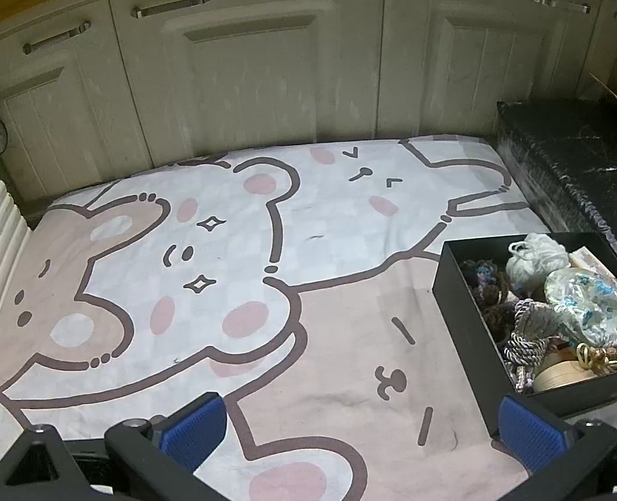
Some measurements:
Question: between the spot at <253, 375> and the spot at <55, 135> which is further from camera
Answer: The spot at <55, 135>.

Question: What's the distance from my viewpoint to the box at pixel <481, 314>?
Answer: Around 0.334 m.

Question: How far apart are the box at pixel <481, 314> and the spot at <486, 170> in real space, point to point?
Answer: Around 0.344 m.

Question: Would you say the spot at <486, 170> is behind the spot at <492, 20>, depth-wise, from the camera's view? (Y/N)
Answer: Y.

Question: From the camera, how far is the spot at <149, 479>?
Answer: Around 0.071 m.

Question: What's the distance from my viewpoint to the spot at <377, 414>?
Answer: Around 0.348 m.

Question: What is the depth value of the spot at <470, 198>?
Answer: Around 0.554 m.

